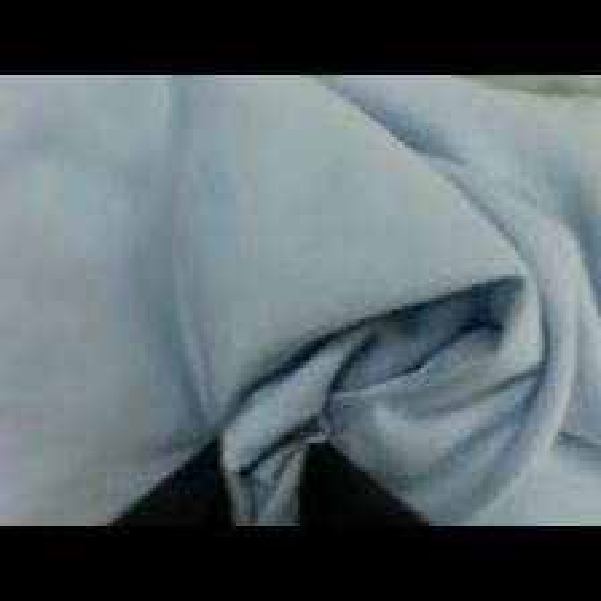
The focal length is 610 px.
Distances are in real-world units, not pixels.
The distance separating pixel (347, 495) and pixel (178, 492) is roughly 0.04 m.
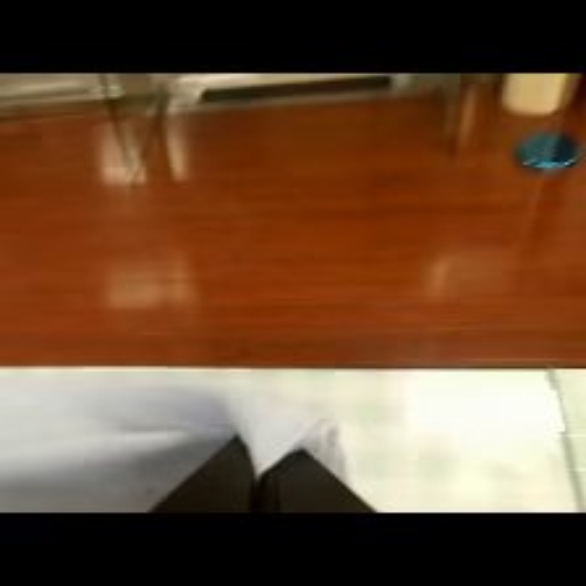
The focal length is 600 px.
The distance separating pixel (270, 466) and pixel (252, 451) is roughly 0.01 m.
